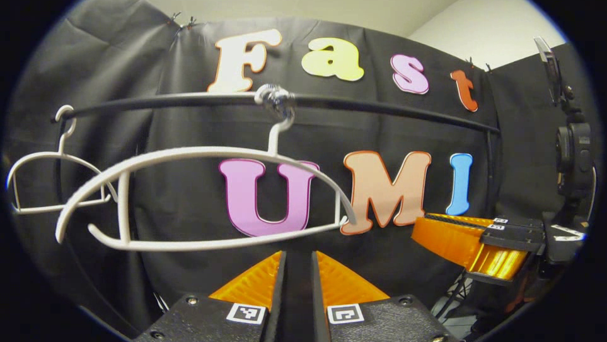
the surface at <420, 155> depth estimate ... 59.2 cm
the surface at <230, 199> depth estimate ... 56.9 cm
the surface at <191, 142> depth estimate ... 57.9 cm
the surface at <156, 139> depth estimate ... 56.7 cm
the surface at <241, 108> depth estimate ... 59.7 cm
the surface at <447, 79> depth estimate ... 69.2 cm
